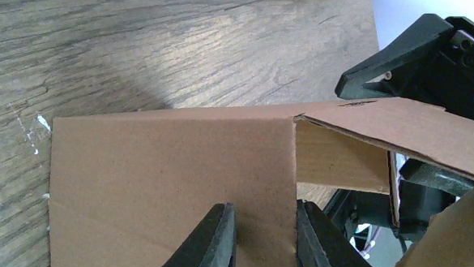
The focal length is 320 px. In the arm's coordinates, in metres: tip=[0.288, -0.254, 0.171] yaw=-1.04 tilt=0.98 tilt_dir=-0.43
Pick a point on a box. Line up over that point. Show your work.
Box: pixel (138, 177)
Where the gripper would land: (264, 220)
Error right in the image ≈ -0.005 m
Error up in the image ≈ 0.007 m
Image right, in the arm's axes = (cos(yaw), sin(yaw)) = (cos(-1.04), sin(-1.04)) = (0.506, -0.862)
Image up, in the arm's axes = (-sin(yaw), cos(yaw)) = (0.862, 0.506)
Move = error right × image right + error up × image up = -0.005 × (0.506, -0.862) + 0.007 × (0.862, 0.506) = (0.004, 0.008) m
Goal = tip + move = (0.288, -0.254) + (0.004, 0.008) = (0.292, -0.246) m
Distance to move = √(0.004² + 0.008²) = 0.009 m
Already lined up (within 0.02 m)? 0.009 < 0.02, so yes
